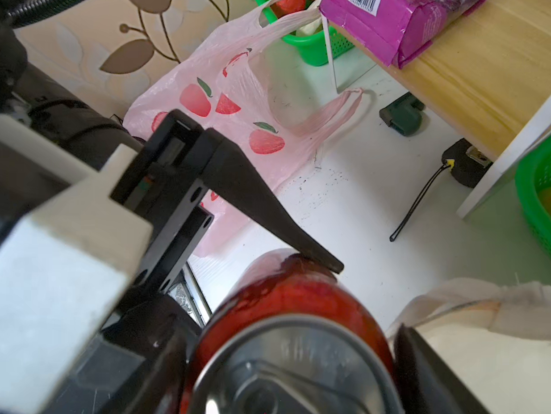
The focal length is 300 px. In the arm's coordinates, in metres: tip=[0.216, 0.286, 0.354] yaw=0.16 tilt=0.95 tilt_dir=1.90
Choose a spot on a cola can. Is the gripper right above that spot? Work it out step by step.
Cola can: pixel (291, 366)
Going straight down, the gripper lands at: (288, 346)
Offset right in the picture ≈ 0.005 m
Offset up in the picture ≈ -0.004 m
Picture right, in the arm's axes = (cos(yaw), sin(yaw)) = (cos(0.16), sin(0.16)) = (0.987, 0.159)
Picture up, in the arm's axes = (-sin(yaw), cos(yaw)) = (-0.159, 0.987)
Move = offset right × picture right + offset up × picture up = 0.005 × (0.987, 0.159) + (-0.004) × (-0.159, 0.987) = (0.006, -0.003) m
Goal = tip + move = (0.216, 0.286) + (0.006, -0.003) = (0.222, 0.283) m
Distance to move = √(0.006² + (-0.003)²) = 0.007 m
Lined up (within 0.02 m)? 0.007 < 0.02, so yes
